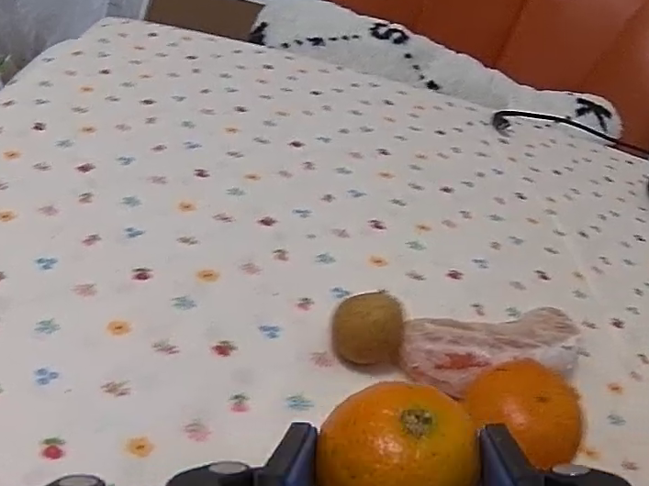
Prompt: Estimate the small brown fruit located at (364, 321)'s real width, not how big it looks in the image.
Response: Approximately 2.5 centimetres

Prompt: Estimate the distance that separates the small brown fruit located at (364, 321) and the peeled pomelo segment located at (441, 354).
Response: Approximately 3.0 centimetres

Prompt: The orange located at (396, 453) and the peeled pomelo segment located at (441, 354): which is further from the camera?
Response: The peeled pomelo segment

